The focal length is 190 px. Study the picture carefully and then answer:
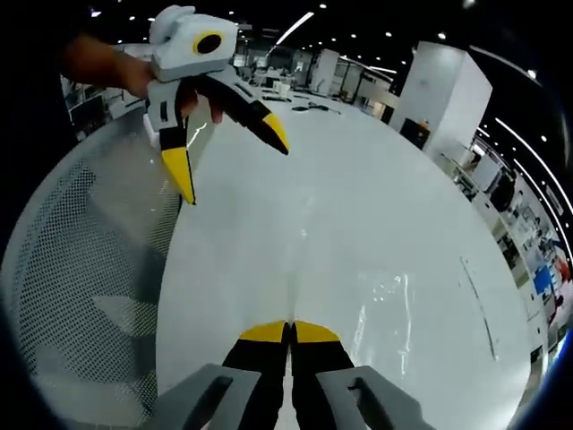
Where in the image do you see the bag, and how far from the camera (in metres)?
[380, 300], 0.225 metres

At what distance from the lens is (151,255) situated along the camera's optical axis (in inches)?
7.63

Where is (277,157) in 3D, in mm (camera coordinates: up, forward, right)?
(170, 407, -23)

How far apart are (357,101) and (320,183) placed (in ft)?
21.461

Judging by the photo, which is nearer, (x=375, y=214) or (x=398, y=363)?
(x=398, y=363)

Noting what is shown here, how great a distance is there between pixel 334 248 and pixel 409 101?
116.10 inches

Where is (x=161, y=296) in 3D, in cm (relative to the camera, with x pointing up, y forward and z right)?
(-7.2, 16.8, -13.9)

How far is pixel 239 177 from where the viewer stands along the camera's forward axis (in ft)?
1.074

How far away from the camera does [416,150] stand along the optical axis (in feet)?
3.247

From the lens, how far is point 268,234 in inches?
10.19

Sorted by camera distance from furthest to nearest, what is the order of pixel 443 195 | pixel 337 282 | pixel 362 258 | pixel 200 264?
pixel 443 195
pixel 362 258
pixel 337 282
pixel 200 264

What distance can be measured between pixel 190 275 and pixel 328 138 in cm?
58.9

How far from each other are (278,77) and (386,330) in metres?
5.578

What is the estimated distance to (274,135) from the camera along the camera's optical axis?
191 mm

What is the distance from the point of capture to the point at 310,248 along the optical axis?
258 mm

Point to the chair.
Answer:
[90,296]

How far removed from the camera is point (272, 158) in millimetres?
399

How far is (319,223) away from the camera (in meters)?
0.294

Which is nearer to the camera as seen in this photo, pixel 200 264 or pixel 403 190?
pixel 200 264
